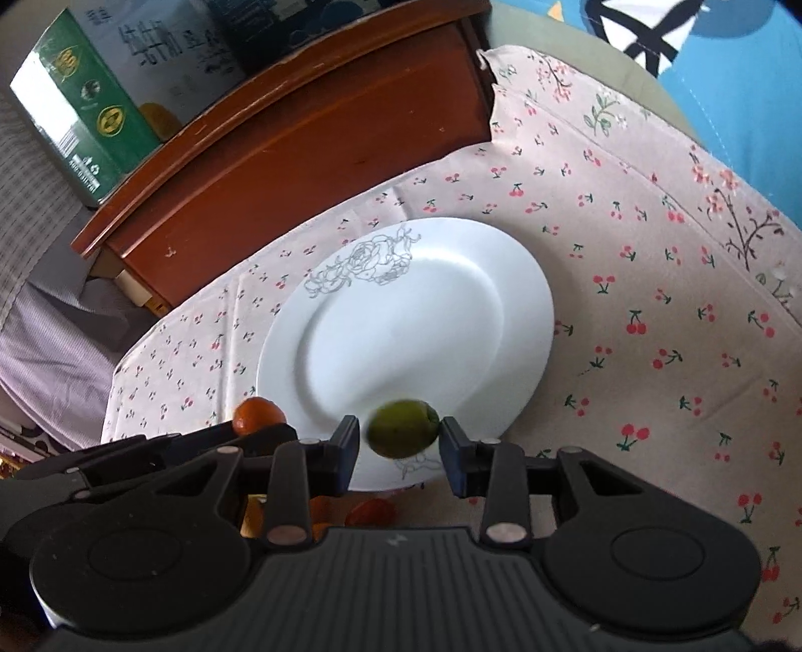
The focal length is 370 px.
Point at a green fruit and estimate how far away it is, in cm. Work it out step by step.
Location: (403, 428)
Edges: (403, 399), (403, 459)
Span in pixels = 459 − 399 = 60 px
Real span ≈ 2.4 cm
Depth = focal length × real span ÷ span in pixels = 370 × 2.4 ÷ 60 = 14.8 cm
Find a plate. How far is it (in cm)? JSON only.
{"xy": [401, 326], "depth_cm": 24.7}
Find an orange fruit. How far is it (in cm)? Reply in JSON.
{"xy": [258, 413], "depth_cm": 17.7}
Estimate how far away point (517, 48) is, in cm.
21.4
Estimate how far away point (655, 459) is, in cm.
13.7
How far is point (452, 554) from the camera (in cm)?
5.1
